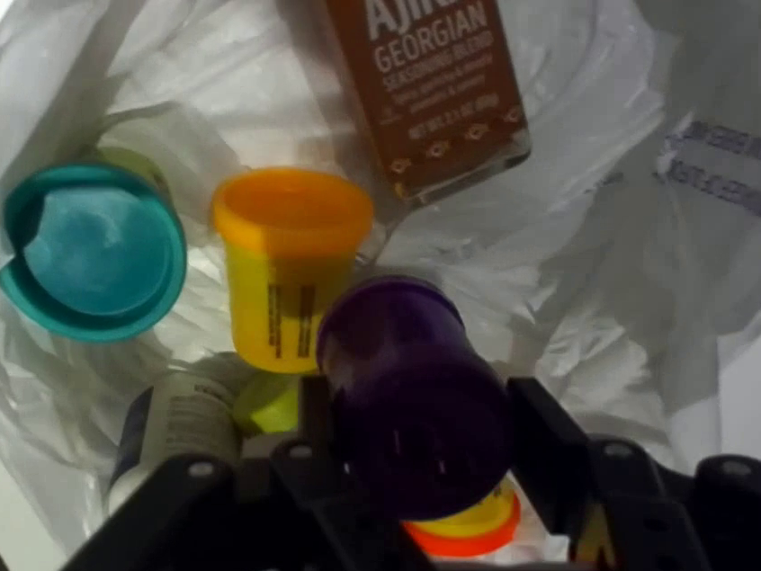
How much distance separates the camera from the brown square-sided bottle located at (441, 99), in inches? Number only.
7.0
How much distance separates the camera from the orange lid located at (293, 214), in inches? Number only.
7.7
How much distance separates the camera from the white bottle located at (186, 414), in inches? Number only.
8.8
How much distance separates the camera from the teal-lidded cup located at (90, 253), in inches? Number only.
7.1
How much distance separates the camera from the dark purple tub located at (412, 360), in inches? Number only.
5.7
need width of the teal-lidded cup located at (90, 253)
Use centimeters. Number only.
4.6
